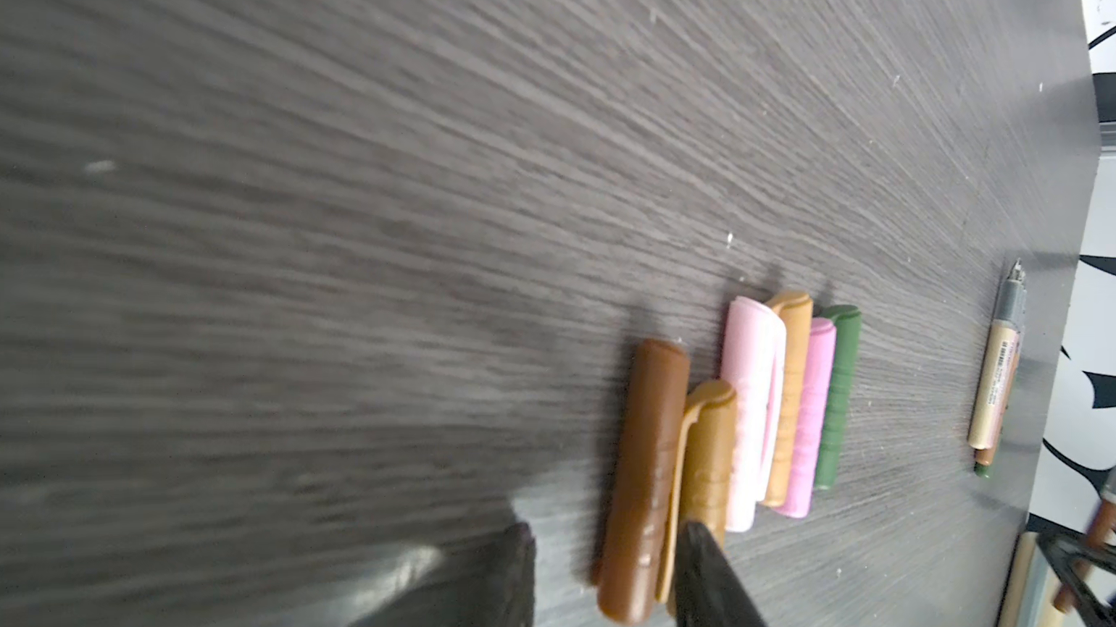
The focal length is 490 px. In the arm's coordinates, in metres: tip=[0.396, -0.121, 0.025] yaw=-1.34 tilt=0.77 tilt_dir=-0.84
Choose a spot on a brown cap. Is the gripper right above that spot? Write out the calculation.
Brown cap: at (640, 463)
Where the gripper would land: (559, 525)
Gap right in the image ≈ 0.015 m
Gap up in the image ≈ 0.011 m
Image right, in the arm's axes = (cos(yaw), sin(yaw)) = (cos(-1.34), sin(-1.34)) = (0.229, -0.973)
Image up, in the arm's axes = (-sin(yaw), cos(yaw)) = (0.973, 0.229)
Move = gap right · image right + gap up · image up = 0.015 · (0.229, -0.973) + 0.011 · (0.973, 0.229) = (0.014, -0.012) m
Goal = tip + move = (0.396, -0.121) + (0.014, -0.012) = (0.410, -0.133) m
Distance to move = √(0.014² + (-0.012)²) = 0.018 m
Lined up (within 0.02 m)? 0.018 < 0.02, so yes
